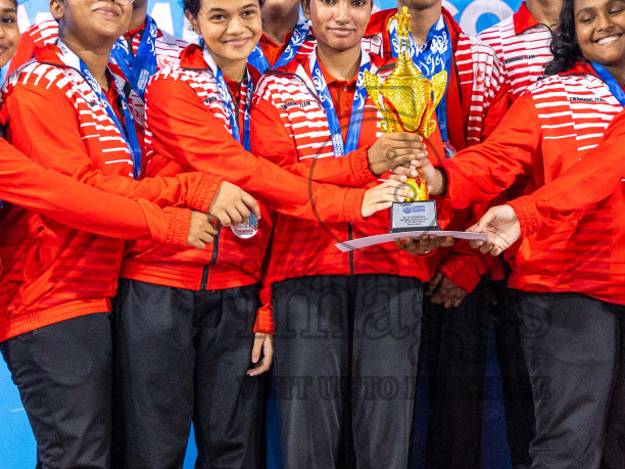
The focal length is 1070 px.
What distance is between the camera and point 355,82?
118 inches

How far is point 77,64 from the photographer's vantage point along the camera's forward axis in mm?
2880

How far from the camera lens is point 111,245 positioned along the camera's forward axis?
9.43 feet

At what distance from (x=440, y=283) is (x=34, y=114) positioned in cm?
126

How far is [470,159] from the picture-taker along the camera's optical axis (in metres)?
2.97

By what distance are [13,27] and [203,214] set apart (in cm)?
68

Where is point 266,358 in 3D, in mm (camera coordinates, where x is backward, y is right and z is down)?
(-2998, -127, 344)

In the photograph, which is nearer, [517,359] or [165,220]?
[165,220]

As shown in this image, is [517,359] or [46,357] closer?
[46,357]

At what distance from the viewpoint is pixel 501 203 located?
127 inches

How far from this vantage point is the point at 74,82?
113 inches

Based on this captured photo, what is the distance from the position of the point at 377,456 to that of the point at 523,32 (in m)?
1.45

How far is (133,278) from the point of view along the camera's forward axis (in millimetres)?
2897

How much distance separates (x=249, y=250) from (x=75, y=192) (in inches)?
20.4

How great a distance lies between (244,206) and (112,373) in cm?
59

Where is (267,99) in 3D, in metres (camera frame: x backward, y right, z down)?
(-3.00, -0.12, -0.37)

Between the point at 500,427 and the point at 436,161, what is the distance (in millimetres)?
1340

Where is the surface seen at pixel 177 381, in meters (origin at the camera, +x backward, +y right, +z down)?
(-2.90, -0.36, 0.39)

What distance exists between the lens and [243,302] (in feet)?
9.71

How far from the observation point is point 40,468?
2.85 meters
